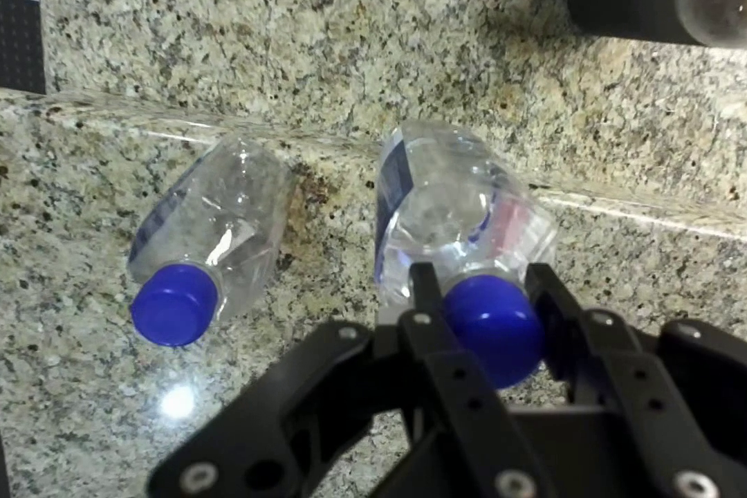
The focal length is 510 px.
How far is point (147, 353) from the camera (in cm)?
42.0
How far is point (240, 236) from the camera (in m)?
0.245
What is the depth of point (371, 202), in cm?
38.0
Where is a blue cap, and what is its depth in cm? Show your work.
Position in the image: (176, 299)
Opposite edges: (145, 337), (207, 274)
Size in the image = sqrt((207 - 145)**2 + (337 - 274)**2) = 88 px
True size ~ 3.5 cm
Depth = focal length * true size / size in the image = 510 * 3.5 / 88 = 20.3 cm
